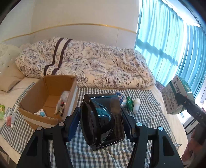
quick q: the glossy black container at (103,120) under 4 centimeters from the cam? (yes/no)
No
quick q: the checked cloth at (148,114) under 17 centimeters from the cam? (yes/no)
No
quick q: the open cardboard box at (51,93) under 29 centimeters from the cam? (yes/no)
No
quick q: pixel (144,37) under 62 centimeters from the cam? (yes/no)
No
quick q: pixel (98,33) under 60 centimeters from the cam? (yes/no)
No
